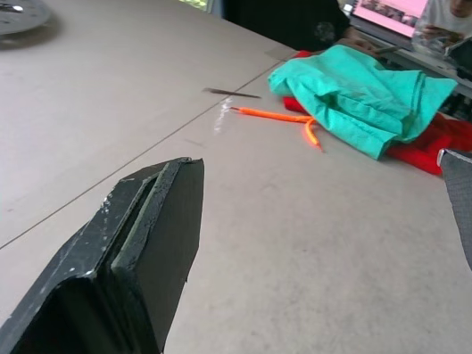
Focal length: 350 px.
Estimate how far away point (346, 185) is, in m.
0.324
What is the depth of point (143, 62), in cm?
40.9
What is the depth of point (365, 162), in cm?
37.6
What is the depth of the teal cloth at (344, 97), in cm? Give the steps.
Physical size ≈ 19.5 cm
Opposite edges: (271, 75), (428, 123)
Size in pixels = √((428 − 271)² + (123 − 75)²) = 164 px
Depth = focal length × physical size ÷ size in pixels = 350 × 19.5 ÷ 164 = 41.6 cm
